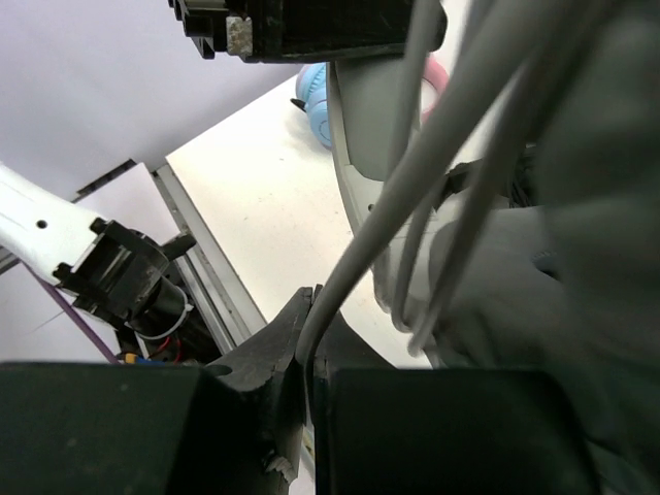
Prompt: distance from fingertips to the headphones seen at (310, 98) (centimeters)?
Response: About 41.5 centimetres.

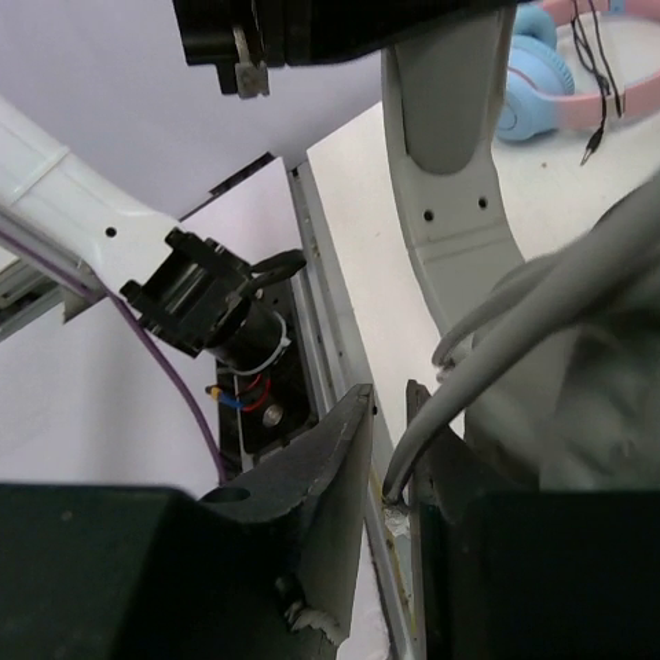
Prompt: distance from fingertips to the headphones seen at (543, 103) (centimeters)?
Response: About 36.9 centimetres.

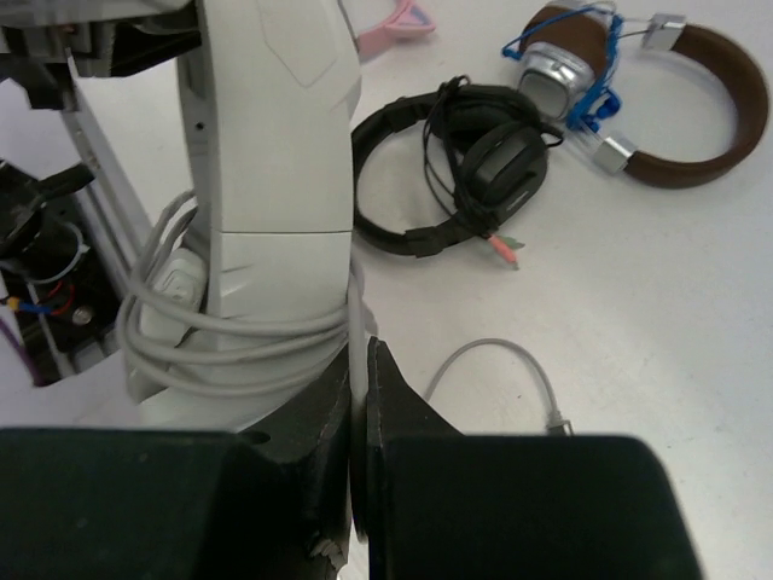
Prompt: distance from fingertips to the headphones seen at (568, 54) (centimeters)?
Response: About 36.2 centimetres.

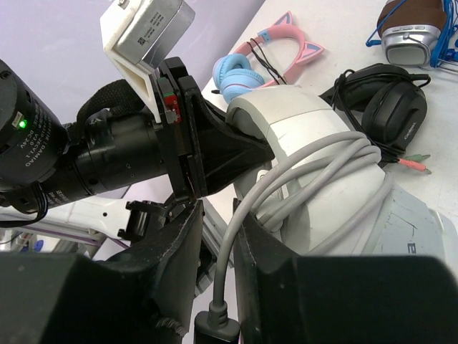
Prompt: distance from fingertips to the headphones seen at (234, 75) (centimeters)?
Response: About 44.2 centimetres.

